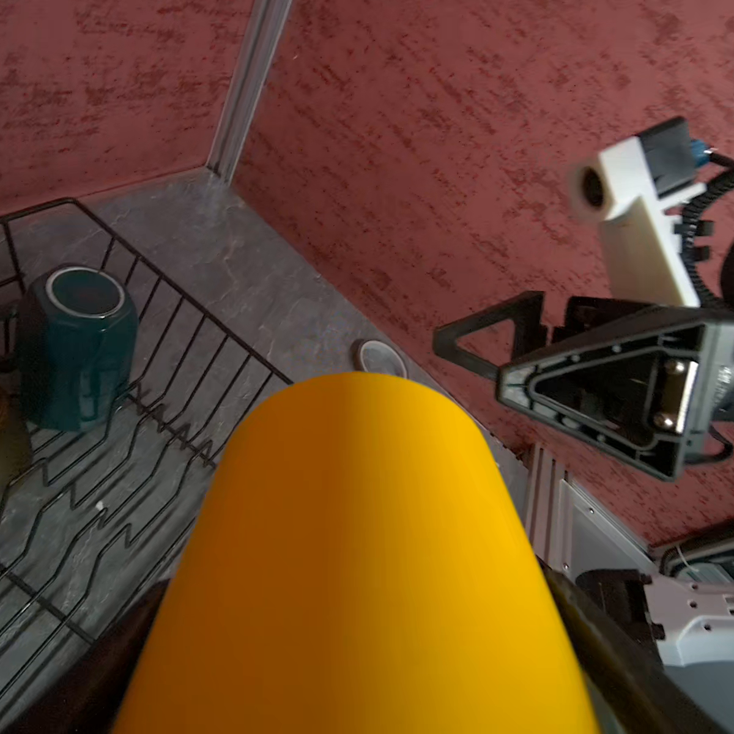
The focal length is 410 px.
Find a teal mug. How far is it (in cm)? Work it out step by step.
Location: (73, 312)
Edges: (19, 385), (112, 277)
Span in the image = sqrt((112 - 19)**2 + (385 - 277)**2) = 143 px
Real span ~ 10.2 cm
Distance = focal length * real span / span in the image = 410 * 10.2 / 143 = 29.2 cm
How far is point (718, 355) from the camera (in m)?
0.155
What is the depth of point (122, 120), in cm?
51.1
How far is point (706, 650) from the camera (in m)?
0.363
